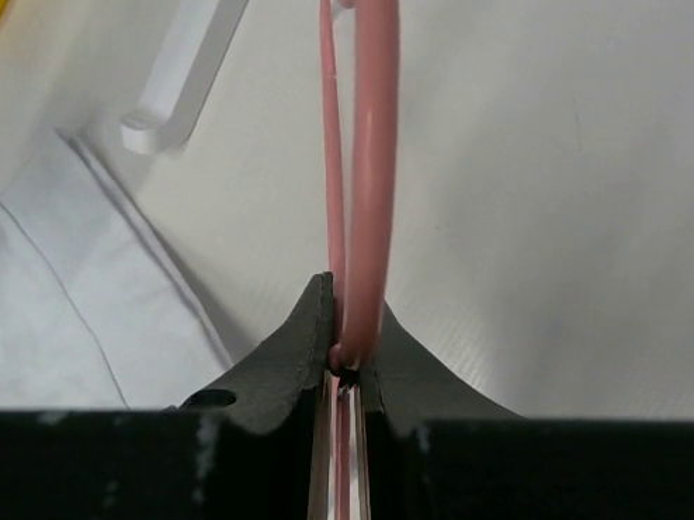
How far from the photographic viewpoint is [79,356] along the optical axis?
1.116 ft

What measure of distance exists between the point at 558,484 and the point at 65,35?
430 millimetres

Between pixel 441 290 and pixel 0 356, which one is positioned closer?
pixel 441 290

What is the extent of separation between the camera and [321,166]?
272 millimetres

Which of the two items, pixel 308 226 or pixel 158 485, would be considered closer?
pixel 158 485

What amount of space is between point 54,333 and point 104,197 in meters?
0.101

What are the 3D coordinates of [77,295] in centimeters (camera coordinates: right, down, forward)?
(-17.6, 2.2, 35.1)

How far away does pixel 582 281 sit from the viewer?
214 mm

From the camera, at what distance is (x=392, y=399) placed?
7.7 cm

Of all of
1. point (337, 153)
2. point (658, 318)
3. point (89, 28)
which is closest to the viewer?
point (658, 318)

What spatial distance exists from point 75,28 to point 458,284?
317 mm

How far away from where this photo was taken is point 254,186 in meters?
0.288

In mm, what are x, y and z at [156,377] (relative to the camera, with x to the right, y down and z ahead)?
(-109, 65, 306)

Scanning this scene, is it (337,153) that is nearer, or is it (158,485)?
(158,485)

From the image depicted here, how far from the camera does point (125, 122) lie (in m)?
0.295

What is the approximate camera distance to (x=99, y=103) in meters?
0.349

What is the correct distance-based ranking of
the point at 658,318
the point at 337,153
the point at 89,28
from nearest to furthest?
the point at 658,318
the point at 337,153
the point at 89,28

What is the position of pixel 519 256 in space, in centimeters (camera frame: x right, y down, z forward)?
(7.1, -0.3, 22.6)

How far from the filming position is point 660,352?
0.199m

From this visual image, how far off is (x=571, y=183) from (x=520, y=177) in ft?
0.067

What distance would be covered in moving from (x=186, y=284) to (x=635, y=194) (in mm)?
222

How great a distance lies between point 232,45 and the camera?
0.997 feet

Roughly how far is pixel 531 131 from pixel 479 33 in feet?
0.175
